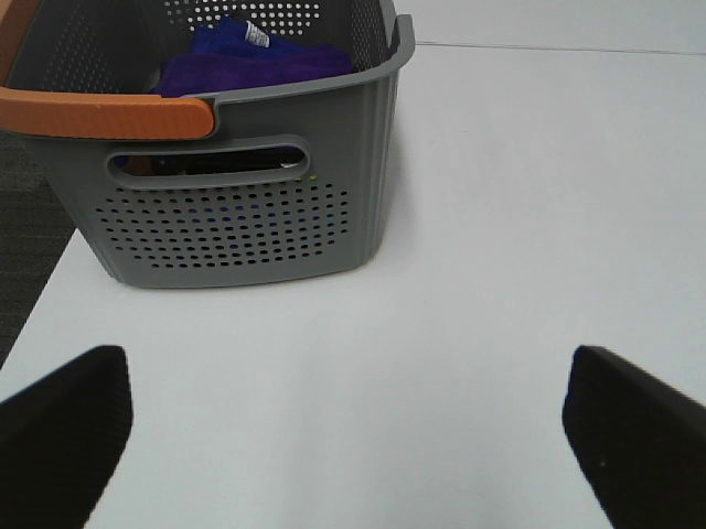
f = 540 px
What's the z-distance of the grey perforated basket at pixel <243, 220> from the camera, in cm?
About 37.5 centimetres
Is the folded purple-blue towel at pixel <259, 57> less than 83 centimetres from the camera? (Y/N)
Y
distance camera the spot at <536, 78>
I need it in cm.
About 62.8 centimetres
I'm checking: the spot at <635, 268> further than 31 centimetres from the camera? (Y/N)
Y
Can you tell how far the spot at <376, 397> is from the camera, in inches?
About 15.0 inches
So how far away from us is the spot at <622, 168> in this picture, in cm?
About 52.8 centimetres
